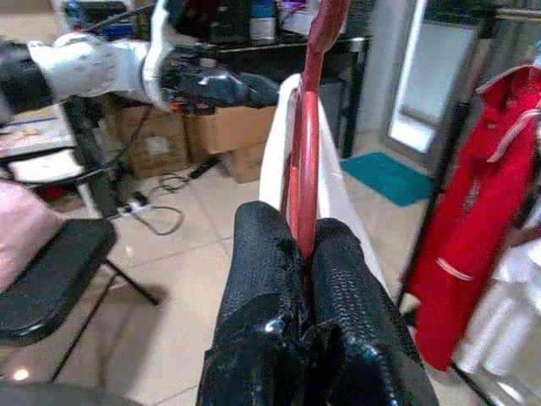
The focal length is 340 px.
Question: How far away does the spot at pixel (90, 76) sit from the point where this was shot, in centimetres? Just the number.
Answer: 32.2

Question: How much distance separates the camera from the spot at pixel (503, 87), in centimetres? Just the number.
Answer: 62.8

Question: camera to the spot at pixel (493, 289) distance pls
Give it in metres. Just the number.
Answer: 0.585

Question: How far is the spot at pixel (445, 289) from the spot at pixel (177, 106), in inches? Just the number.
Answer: 24.9

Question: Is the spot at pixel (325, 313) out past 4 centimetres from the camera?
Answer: yes

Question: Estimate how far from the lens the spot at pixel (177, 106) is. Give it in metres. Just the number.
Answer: 0.304

